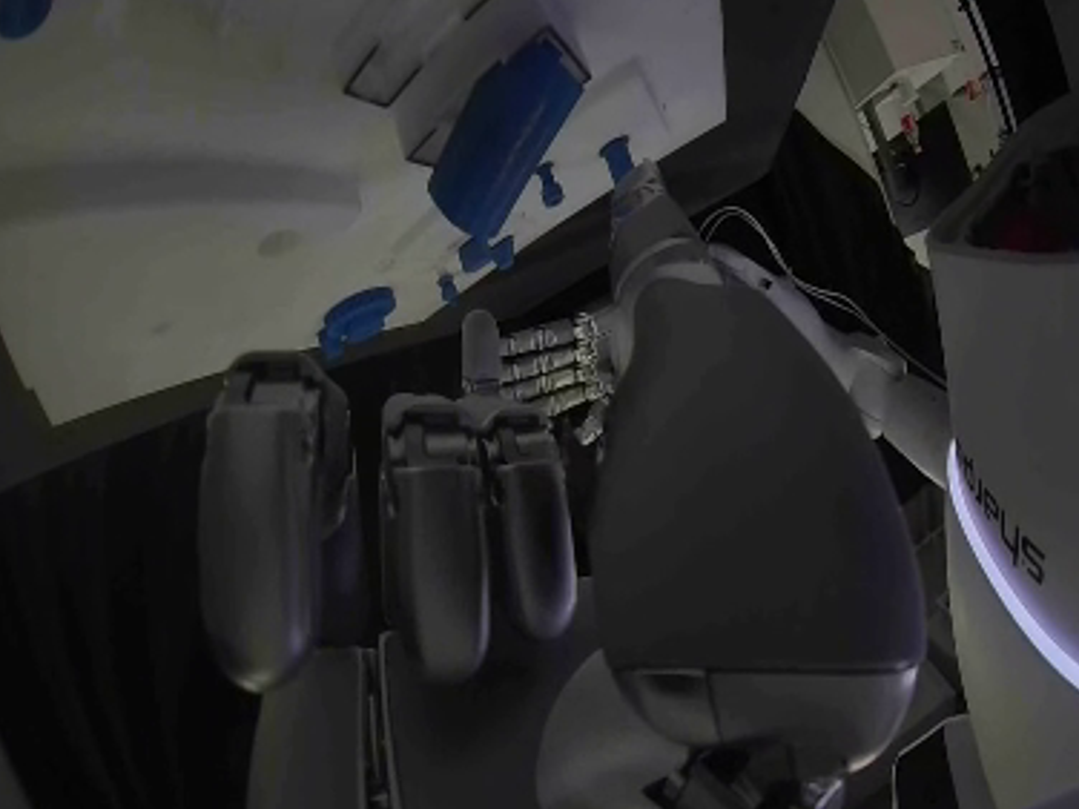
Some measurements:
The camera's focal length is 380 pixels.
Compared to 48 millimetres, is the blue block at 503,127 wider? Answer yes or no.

no

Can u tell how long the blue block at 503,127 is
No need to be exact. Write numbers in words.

sixty-two millimetres

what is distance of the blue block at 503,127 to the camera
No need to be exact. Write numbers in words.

one hundred fifteen millimetres

